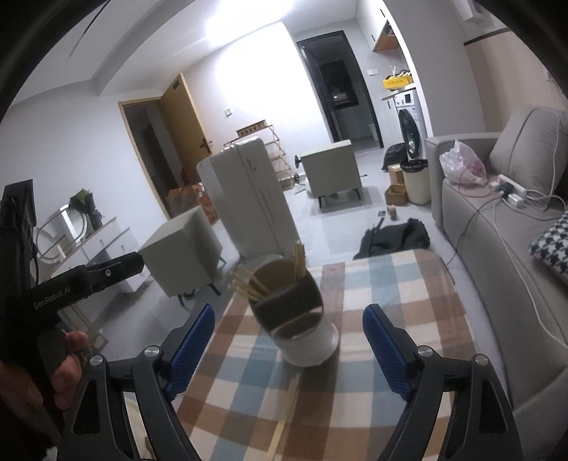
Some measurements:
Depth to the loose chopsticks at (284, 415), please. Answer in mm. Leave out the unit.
287

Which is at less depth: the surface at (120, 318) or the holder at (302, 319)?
holder at (302, 319)

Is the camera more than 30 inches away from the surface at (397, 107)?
yes

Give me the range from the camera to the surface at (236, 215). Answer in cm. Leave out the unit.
103.8

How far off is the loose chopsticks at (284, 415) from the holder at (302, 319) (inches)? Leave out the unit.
6.9

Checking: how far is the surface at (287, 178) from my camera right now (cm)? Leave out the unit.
283.2

